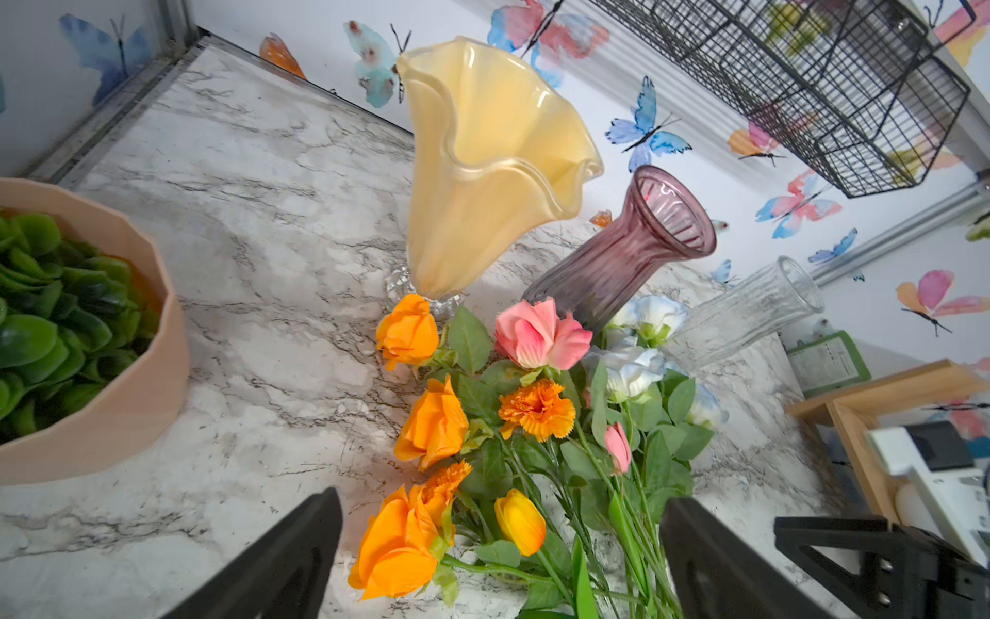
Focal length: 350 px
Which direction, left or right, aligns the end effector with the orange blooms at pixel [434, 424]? Left, no doubt.
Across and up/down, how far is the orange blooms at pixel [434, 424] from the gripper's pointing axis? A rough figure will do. You'd move 55 mm to the left and 122 mm down.
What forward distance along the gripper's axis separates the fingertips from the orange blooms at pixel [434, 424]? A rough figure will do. Estimated 162 mm.
